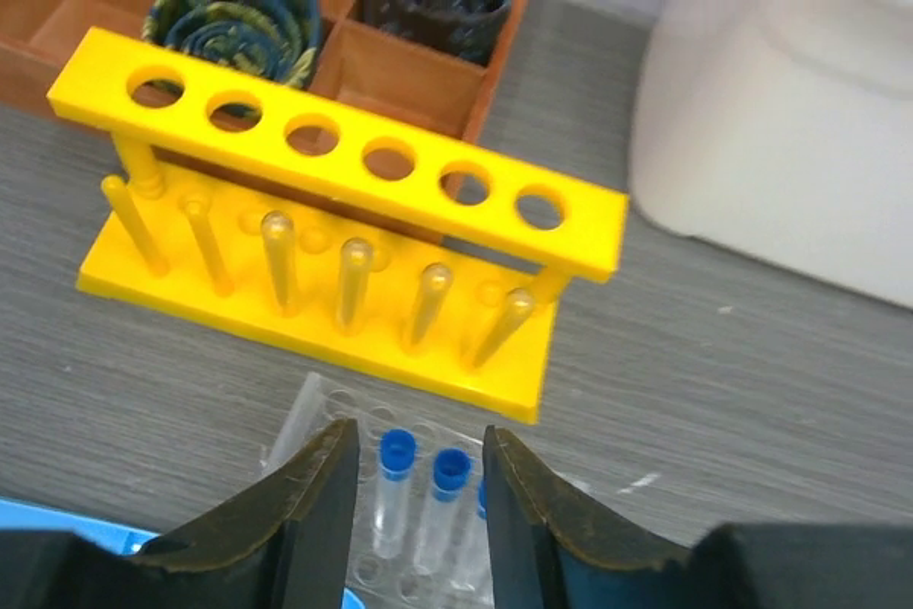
> Getting the blue cap at <451, 468> to the yellow holed tube rack at <254, 265> means moving it which way on screen, right or left?
1) right
2) left
2
> As seen in the frame, should the yellow holed tube rack at <254, 265> be carried up or down to reach the blue cap at <451, 468>?
1) up
2) down
2
